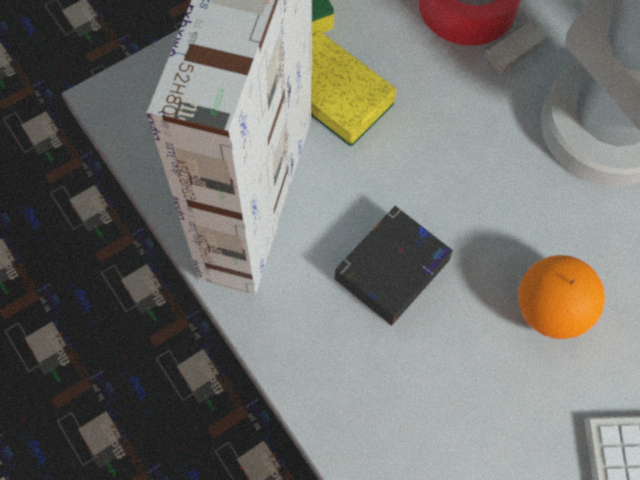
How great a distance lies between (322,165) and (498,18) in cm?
24.6

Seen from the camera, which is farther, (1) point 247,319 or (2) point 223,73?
(1) point 247,319

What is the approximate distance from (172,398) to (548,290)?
884mm

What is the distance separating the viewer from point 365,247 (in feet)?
2.92

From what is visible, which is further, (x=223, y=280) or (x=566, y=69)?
(x=566, y=69)

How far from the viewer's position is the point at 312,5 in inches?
39.13

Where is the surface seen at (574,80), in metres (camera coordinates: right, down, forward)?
(0.265, -0.166, 0.959)

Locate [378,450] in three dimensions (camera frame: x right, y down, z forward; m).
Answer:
(0.054, 0.193, 0.844)

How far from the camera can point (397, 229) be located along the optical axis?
898 millimetres

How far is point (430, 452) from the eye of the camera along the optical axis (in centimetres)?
84.4

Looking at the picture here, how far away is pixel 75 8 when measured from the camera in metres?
1.87

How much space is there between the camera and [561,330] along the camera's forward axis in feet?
2.75

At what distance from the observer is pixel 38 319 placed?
1.61 m

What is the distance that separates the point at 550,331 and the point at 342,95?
1.046ft

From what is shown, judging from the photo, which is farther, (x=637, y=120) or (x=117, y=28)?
(x=117, y=28)

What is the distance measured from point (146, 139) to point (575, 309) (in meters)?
0.47

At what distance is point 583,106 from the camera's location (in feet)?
3.03

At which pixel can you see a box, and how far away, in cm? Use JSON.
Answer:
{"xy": [393, 265], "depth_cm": 88.3}
